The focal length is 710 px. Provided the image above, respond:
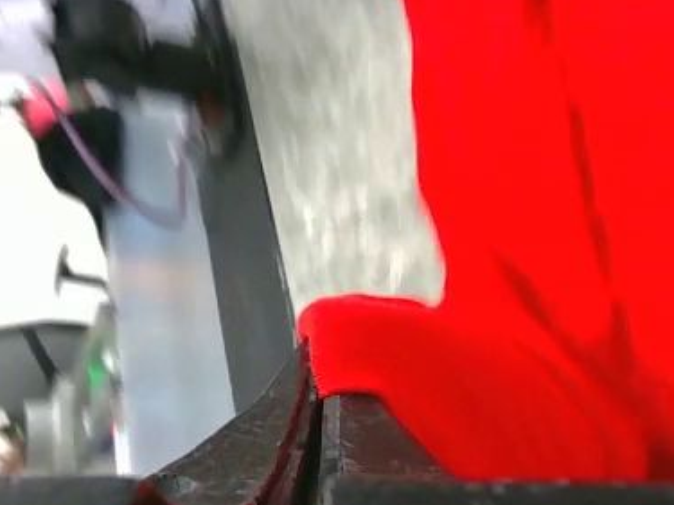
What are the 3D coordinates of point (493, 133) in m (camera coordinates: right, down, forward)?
(0.063, -0.048, 0.286)

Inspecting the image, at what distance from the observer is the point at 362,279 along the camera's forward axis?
41.0cm

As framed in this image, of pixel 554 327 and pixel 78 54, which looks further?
pixel 78 54

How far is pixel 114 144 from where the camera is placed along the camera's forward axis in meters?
0.976

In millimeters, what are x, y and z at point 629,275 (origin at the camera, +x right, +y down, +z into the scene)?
(100, 8, 238)

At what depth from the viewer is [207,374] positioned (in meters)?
0.629

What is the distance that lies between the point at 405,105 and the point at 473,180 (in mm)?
108

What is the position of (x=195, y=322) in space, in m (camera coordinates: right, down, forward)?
(-0.134, 0.067, 0.672)

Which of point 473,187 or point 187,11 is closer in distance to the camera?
point 473,187

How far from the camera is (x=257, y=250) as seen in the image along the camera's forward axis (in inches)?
21.68

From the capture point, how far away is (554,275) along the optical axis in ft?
0.835

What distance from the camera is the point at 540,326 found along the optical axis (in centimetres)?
24.8

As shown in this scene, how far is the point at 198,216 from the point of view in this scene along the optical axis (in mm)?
683

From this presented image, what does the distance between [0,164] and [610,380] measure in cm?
296.3

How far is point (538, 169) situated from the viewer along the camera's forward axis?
0.270 meters

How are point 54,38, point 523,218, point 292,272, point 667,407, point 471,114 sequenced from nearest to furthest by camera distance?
point 667,407, point 523,218, point 471,114, point 292,272, point 54,38

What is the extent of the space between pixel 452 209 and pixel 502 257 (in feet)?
0.123

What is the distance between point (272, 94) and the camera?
21.70 inches

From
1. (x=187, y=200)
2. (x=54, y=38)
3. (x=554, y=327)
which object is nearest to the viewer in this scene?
(x=554, y=327)

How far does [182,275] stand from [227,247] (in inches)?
5.04

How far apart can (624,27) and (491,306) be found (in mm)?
110

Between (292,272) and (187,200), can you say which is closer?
(292,272)

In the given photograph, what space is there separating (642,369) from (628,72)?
10.3cm
